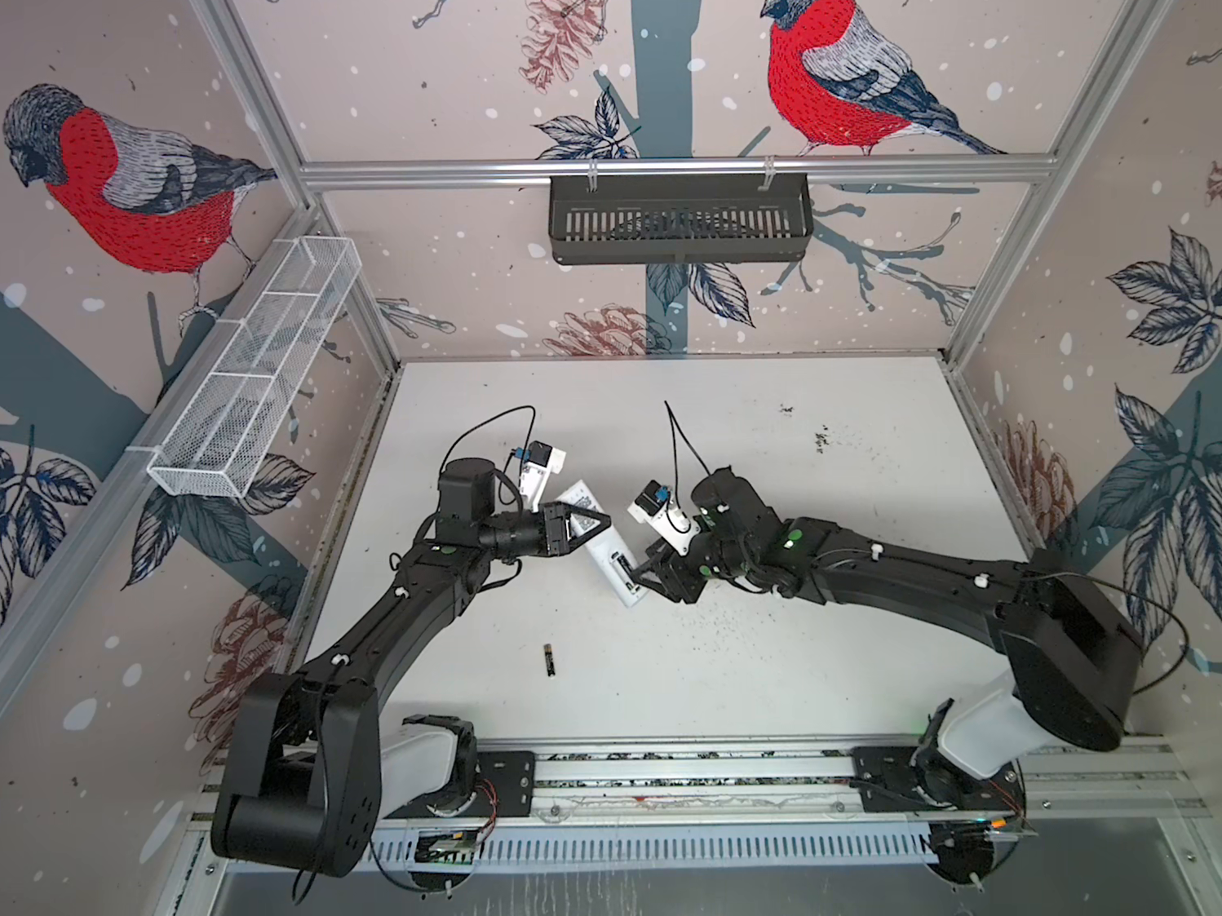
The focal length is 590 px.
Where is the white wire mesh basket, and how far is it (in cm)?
(228, 435), 73.2 cm
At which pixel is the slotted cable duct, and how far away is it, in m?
(496, 848), 0.711 m
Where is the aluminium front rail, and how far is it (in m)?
(656, 783), 0.761 m
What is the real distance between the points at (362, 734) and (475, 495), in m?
0.292
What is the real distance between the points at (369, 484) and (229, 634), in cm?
31.5
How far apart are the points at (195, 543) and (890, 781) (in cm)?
92.9
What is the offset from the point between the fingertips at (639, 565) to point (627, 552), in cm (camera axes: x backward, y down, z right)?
0.7, -2.0, -1.7
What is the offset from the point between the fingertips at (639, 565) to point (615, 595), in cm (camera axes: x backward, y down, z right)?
1.4, 3.7, -3.3
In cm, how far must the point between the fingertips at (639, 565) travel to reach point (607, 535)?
6.5
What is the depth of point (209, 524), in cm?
78.7
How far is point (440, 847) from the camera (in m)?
0.714
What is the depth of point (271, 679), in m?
0.441
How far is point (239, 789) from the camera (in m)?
0.415
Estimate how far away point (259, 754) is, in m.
0.419
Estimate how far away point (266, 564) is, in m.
0.900
